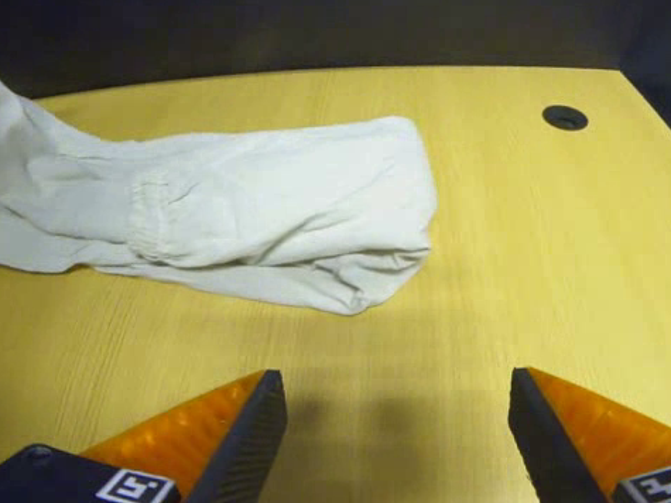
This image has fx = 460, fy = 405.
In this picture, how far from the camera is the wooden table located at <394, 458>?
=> 25.9cm or so.
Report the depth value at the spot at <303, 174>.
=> 39.0cm, roughly.
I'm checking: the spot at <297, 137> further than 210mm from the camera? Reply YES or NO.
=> YES
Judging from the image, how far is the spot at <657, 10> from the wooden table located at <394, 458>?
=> 62.9cm or so.
